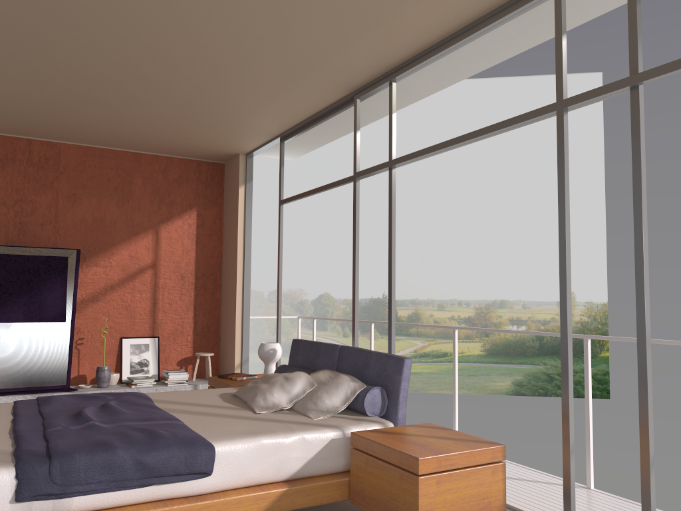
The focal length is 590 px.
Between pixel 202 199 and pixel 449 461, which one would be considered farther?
pixel 202 199

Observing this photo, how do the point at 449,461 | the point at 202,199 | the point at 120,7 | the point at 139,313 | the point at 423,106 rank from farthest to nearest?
the point at 423,106 → the point at 202,199 → the point at 139,313 → the point at 120,7 → the point at 449,461

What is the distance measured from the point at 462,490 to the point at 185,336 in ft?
17.7

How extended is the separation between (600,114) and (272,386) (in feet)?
74.7

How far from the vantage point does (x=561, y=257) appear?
323cm

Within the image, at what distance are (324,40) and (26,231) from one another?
14.8 feet

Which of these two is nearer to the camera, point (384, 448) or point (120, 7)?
point (384, 448)

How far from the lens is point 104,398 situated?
4.07 metres

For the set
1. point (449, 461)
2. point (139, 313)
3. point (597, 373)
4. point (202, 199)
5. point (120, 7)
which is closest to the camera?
point (449, 461)

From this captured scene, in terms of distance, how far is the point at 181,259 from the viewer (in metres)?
7.66

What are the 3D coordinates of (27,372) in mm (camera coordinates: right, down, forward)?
(-3341, 1253, 6297)

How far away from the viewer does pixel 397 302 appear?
23908 millimetres

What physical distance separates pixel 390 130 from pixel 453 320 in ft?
63.8

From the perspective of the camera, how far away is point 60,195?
22.9 ft

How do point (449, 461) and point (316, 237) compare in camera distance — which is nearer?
point (449, 461)

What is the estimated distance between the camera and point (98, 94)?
5.41 meters

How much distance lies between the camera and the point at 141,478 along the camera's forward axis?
2.80 meters

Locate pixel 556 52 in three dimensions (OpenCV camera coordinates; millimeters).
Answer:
(1221, -1146, 3325)

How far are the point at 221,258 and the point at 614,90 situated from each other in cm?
584

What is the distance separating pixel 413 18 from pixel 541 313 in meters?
20.7

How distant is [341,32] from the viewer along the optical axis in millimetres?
4112

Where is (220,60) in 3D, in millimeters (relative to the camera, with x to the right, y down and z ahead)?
(-936, -1522, 4599)

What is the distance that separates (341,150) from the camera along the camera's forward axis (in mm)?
24779
